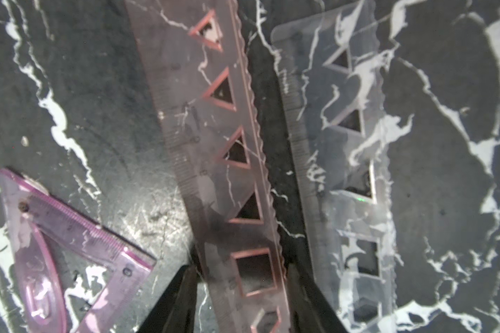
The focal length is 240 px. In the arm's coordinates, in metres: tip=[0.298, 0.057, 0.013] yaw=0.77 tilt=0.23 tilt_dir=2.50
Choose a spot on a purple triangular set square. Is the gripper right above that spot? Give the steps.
Purple triangular set square: at (72, 256)
Going straight down, the gripper lands at: (244, 274)
Error right in the image ~ -0.072 m
Error up in the image ~ 0.005 m
Image right, in the arm's axes = (cos(yaw), sin(yaw)) = (cos(0.77), sin(0.77)) = (0.718, 0.696)
Image up, in the arm's axes = (-sin(yaw), cos(yaw)) = (-0.696, 0.718)
Move = error right * image right + error up * image up = -0.072 * (0.718, 0.696) + 0.005 * (-0.696, 0.718) = (-0.055, -0.047) m
Goal = tip + move = (0.298, 0.057) + (-0.055, -0.047) = (0.243, 0.010) m
Distance to move = sqrt((-0.055)**2 + (-0.047)**2) = 0.072 m
Lined up (within 0.02 m)? 0.072 >= 0.02, so no
